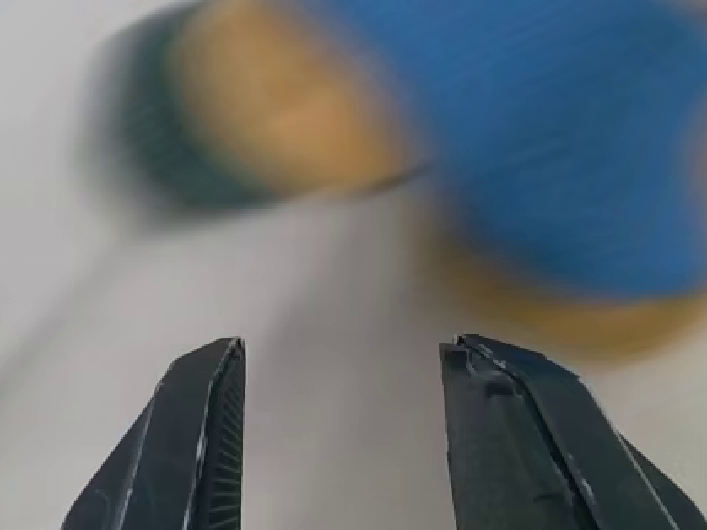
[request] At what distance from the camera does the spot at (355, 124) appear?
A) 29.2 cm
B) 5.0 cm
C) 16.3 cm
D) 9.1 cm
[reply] C
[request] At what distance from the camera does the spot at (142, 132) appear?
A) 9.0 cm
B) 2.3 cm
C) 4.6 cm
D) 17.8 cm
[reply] D
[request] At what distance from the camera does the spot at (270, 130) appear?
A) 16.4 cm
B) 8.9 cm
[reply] A
